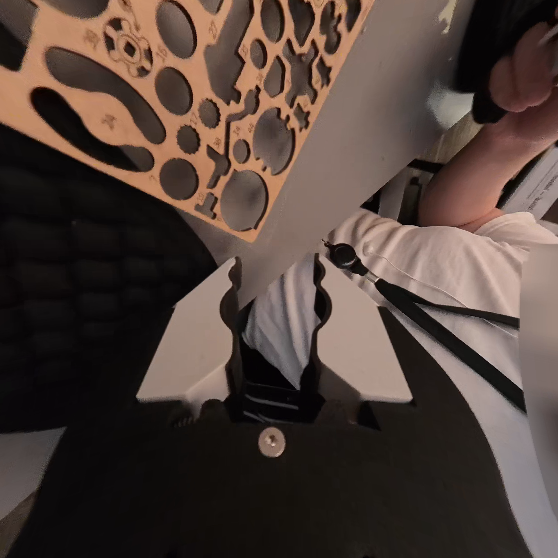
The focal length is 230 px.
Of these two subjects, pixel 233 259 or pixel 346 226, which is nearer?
pixel 233 259

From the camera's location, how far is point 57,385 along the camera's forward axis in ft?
0.350

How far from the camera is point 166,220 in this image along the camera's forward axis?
0.105m

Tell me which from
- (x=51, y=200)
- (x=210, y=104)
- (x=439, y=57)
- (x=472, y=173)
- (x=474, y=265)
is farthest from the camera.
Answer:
(x=472, y=173)

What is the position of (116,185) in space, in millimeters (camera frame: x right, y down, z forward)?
(-59, -34, 85)

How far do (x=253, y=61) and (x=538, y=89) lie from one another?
0.210m

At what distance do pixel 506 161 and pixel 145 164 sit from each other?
1.163 feet

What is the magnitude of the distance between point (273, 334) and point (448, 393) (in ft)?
0.860

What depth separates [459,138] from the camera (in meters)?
1.397

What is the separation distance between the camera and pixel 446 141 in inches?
56.39

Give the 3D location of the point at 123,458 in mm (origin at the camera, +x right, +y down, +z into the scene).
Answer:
(-34, 39, 51)

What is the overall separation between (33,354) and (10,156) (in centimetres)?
7.5

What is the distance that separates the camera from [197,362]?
0.072 meters

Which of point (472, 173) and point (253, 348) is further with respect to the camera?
point (253, 348)

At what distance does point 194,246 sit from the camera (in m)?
0.121

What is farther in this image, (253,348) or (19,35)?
(253,348)

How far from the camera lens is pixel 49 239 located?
80 mm

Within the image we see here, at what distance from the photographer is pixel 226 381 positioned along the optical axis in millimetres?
72

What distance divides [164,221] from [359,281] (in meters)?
0.215

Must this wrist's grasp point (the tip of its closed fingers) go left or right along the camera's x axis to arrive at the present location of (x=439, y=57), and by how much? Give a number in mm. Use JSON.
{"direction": "right", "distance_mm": 129}

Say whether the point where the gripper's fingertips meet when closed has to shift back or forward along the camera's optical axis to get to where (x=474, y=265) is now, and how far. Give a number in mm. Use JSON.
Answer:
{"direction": "forward", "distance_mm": 99}

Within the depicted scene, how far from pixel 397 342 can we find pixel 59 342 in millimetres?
133

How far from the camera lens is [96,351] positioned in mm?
110

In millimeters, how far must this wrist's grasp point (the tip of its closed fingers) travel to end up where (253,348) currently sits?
297

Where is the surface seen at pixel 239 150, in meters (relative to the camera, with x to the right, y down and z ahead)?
(-0.020, -0.066, 0.120)

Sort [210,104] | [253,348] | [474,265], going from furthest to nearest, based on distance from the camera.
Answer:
[253,348]
[474,265]
[210,104]

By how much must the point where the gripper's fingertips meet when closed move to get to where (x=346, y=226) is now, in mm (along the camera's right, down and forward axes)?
(87, -53, 146)
